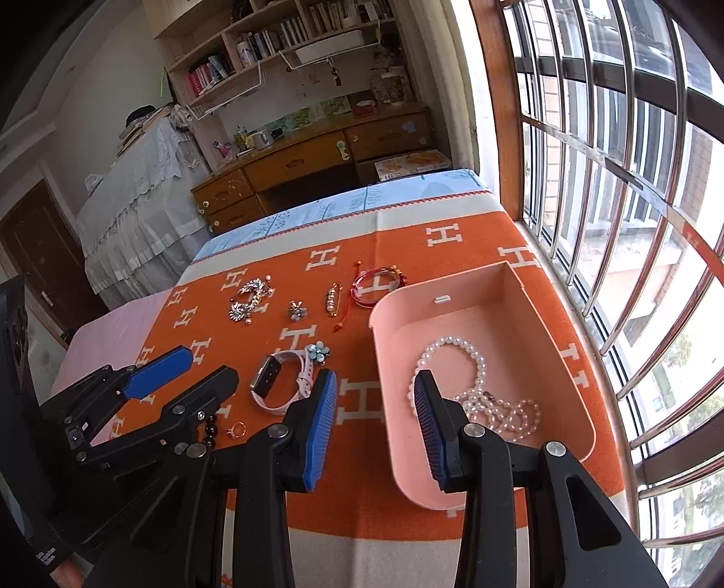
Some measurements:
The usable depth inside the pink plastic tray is 4.3 cm.
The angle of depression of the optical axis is 42 deg.
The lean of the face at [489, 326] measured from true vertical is 88 deg.
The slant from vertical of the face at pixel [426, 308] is 1 deg.
